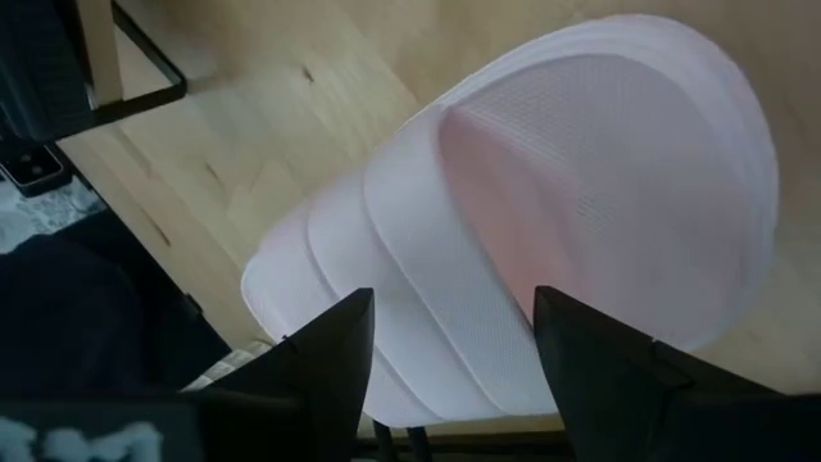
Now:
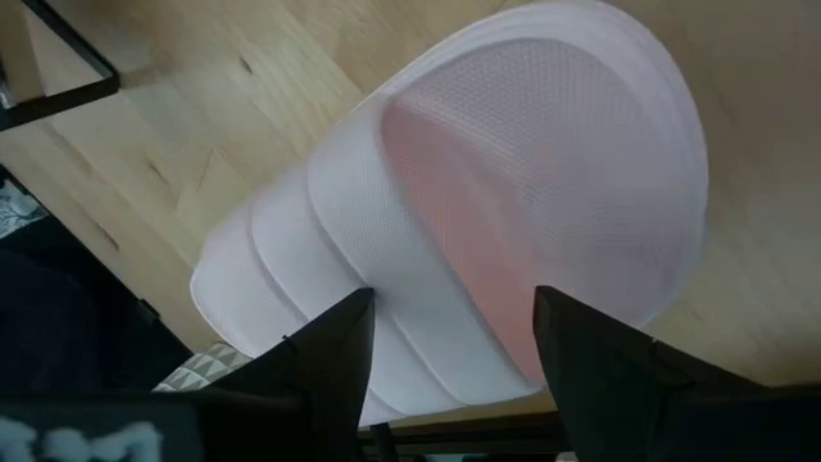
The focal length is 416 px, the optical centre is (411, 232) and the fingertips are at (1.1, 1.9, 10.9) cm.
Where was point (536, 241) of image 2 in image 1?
[590, 253]
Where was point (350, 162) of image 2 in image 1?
[407, 167]
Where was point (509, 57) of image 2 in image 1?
[571, 72]
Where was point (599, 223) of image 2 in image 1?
[657, 237]
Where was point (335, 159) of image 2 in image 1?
[396, 166]
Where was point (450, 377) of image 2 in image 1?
[491, 382]
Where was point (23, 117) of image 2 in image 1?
[103, 119]
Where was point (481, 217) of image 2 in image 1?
[536, 226]
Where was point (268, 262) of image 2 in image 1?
[324, 262]
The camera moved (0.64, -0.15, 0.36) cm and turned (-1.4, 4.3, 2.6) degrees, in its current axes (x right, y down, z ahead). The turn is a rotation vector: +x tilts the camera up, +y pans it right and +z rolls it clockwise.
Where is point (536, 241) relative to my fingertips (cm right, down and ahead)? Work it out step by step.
In image 1: (590, 253)
Lens distortion: small
With the camera's turn undone = (590, 253) rotated by (1.4, -4.3, -2.6) degrees = (555, 235)
Disparity in x = 555 − 536 = 19 px
Pixels from centre = 555 − 411 = 144 px
Depth = (focal length × move right − pixels from centre × move ahead) / disparity = (416 × 0.64 − 144 × 0.36) / 19 = (266.24 − 51.84) / 19 = 214.4 / 19 = 11.3 cm
Right of the camera = (x − centre x) × depth / focal length = (536 − 411) × 11.3 / 416 = 3.4 cm
Down from the camera = (y − centre y) × depth / focal length = (241 − 232) × 11.3 / 416 = 0.2 cm
Offset = (right, down, depth) − fingertips = (3.4, 0.2, 11.3) − (1.1, 1.9, 10.9) = (2.3, -1.7, 0.4) cm
Between the fingers? maybe
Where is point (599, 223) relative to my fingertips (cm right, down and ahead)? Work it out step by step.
In image 1: (657, 237)
Lens distortion: small, but the point shifts too little to triangulate reliably
Estimated depth ≈ 10.2 cm
Right of the camera = (x − centre x) × depth / focal length = (599 − 411) × 10.2 / 416 = 4.6 cm
Down from the camera = (y − centre y) × depth / focal length = (223 − 232) × 10.2 / 416 = -0.2 cm
Offset = (right, down, depth) − fingertips = (4.6, -0.2, 10.2) − (1.1, 1.9, 10.9) = (3.5, -2.1, -0.7) cm
Between the fingers? no
